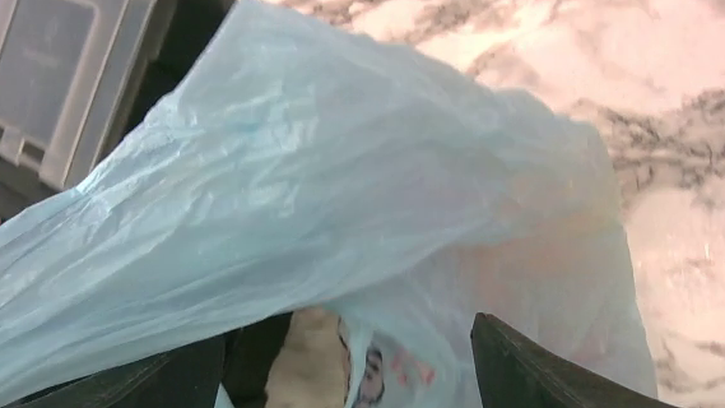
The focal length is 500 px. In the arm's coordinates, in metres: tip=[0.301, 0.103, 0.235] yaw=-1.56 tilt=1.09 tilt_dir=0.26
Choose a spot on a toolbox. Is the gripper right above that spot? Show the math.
Toolbox: pixel (57, 43)
Spot straight below the gripper: (410, 331)
Error right in the picture ~ -0.170 m
Error up in the picture ~ 0.148 m
Picture right, in the arm's axes = (cos(yaw), sin(yaw)) = (cos(-1.56), sin(-1.56)) = (0.011, -1.000)
Picture up, in the arm's axes = (-sin(yaw), cos(yaw)) = (1.000, 0.011)
Move = error right * picture right + error up * picture up = -0.170 * (0.011, -1.000) + 0.148 * (1.000, 0.011) = (0.146, 0.172) m
Target = tip + move = (0.301, 0.103) + (0.146, 0.172) = (0.447, 0.275) m
Distance to move = sqrt(0.146**2 + 0.172**2) = 0.226 m
Lined up (within 0.02 m)? 0.226 >= 0.02, so no
